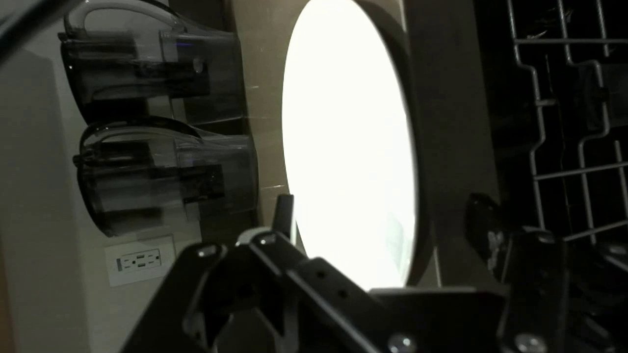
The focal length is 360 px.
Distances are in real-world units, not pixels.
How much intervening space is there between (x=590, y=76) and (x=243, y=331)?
2.263ft

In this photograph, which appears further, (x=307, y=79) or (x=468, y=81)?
(x=307, y=79)

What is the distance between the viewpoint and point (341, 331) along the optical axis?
0.249ft

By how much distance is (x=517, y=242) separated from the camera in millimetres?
125

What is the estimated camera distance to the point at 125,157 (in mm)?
533

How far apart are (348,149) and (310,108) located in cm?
6.5

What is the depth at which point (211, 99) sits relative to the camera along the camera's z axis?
637mm

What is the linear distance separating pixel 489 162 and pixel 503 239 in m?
0.053

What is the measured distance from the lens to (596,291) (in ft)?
0.368

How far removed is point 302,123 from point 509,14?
193mm

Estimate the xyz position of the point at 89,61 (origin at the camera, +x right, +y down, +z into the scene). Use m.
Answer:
(-0.339, -0.174, 0.539)

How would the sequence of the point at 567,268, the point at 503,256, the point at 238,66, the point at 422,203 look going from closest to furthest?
the point at 567,268 < the point at 503,256 < the point at 422,203 < the point at 238,66

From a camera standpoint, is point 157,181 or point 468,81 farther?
point 157,181

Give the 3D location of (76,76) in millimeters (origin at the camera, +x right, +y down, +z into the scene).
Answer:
(-358, -151, 538)

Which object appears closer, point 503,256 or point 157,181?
point 503,256

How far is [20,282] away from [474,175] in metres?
0.789

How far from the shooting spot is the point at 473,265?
0.169m

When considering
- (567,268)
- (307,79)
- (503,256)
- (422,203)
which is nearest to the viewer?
(567,268)

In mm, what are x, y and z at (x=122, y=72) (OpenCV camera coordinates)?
(-305, -165, 566)

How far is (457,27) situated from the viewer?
0.168 meters

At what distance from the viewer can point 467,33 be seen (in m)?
0.170

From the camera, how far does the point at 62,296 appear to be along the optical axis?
66.3 centimetres

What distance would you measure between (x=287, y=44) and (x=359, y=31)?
177mm
